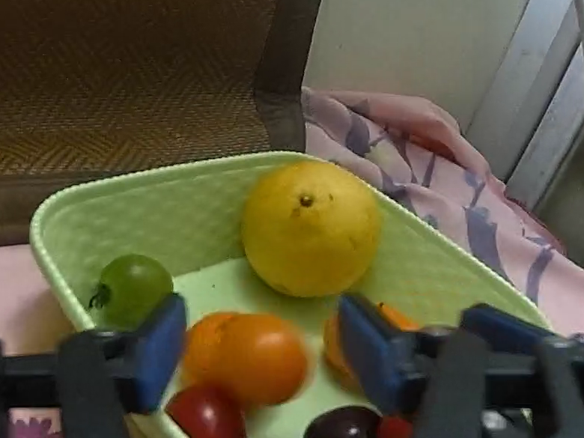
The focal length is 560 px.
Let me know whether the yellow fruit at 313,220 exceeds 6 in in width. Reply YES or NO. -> NO
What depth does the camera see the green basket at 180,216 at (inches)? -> 9.8 in
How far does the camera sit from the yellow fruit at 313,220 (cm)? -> 23.4 cm
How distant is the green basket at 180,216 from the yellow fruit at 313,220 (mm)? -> 61 mm
